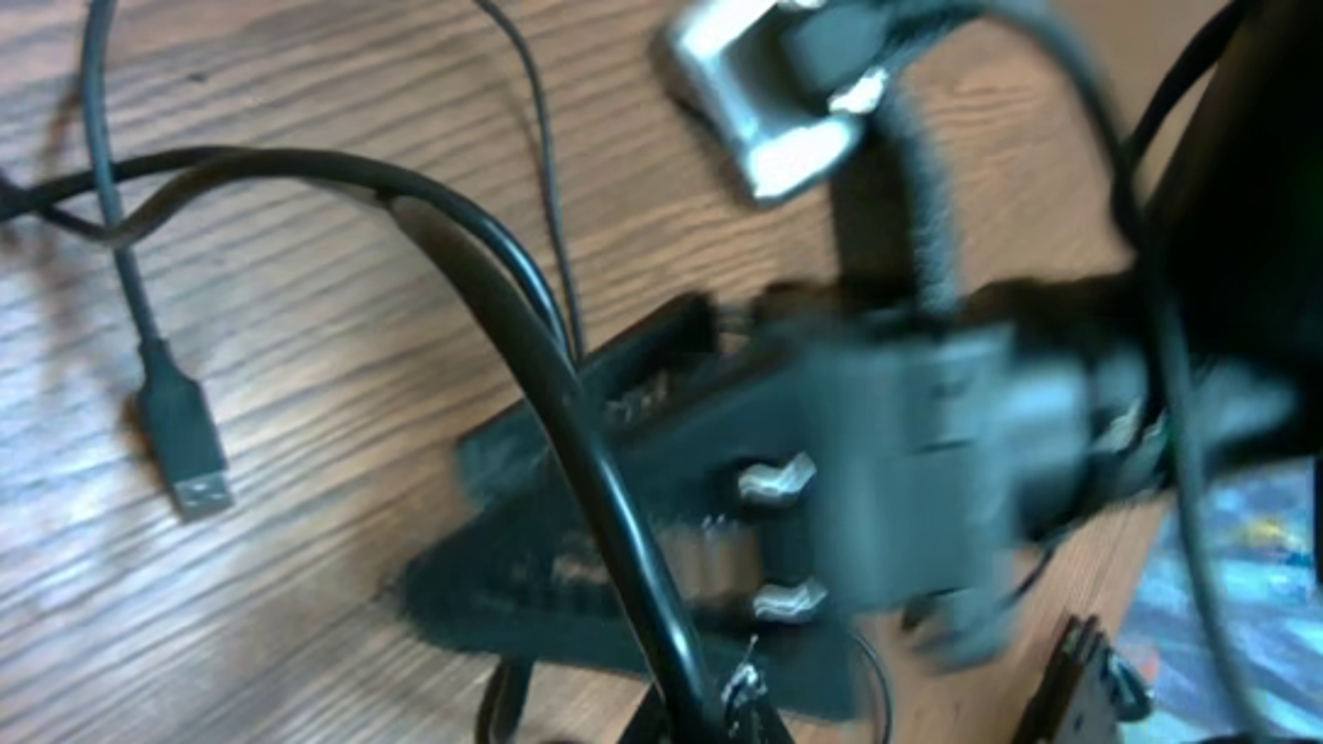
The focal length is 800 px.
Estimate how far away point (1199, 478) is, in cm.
17.4
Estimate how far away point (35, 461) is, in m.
0.20
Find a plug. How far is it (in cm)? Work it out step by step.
Pixel: (172, 402)
Endpoints: (147, 344), (212, 516)
Size in the image = sqrt((212 - 147)^2 + (516 - 344)^2) = 184 px
Actual size: about 4.9 cm
Distance = focal length * actual size / size in the image = 800 * 4.9 / 184 = 21.3 cm
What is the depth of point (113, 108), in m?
0.22
